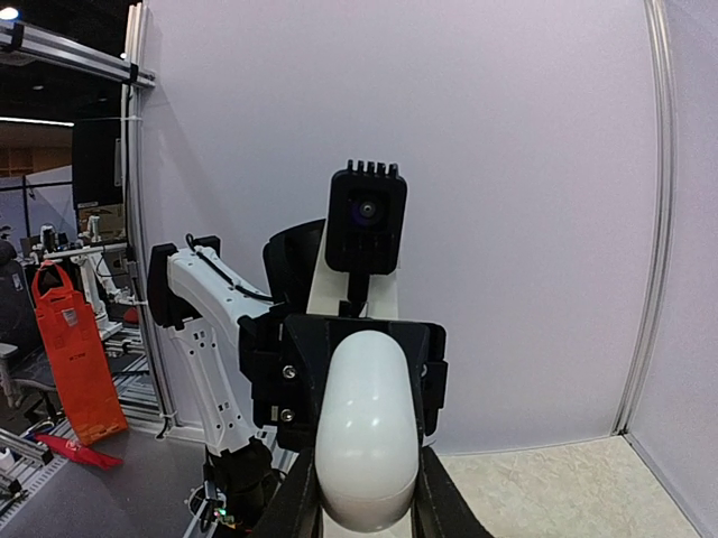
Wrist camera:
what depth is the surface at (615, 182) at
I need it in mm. 594 mm
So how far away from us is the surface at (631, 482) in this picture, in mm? 508 mm
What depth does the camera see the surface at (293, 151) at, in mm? 618 mm
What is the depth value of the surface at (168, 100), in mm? 604 mm
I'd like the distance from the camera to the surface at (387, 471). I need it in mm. 72 mm
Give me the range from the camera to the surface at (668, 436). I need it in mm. 532 mm
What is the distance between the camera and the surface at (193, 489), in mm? 559 mm
